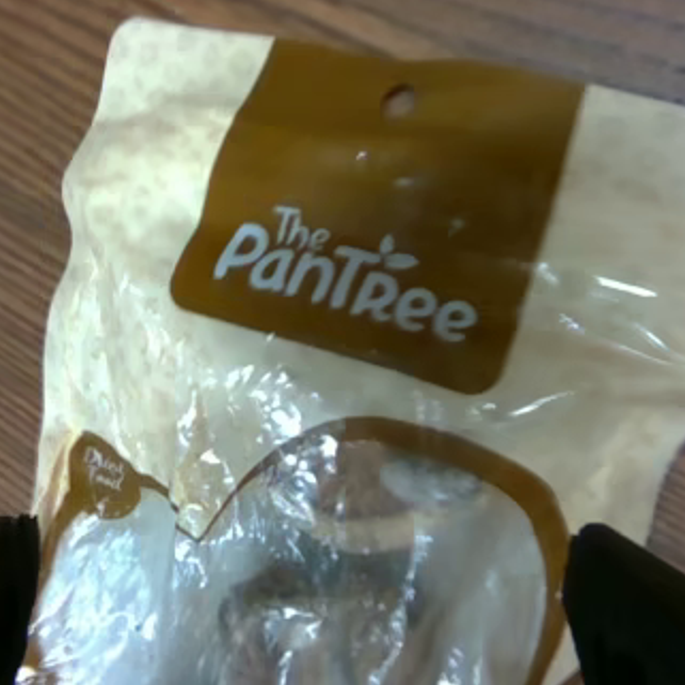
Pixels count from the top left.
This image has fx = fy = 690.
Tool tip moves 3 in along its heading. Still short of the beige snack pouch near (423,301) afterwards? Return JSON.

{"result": false}

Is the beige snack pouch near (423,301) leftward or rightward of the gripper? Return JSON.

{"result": "right"}

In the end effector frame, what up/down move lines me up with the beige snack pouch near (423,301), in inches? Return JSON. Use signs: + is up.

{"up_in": 0.4}

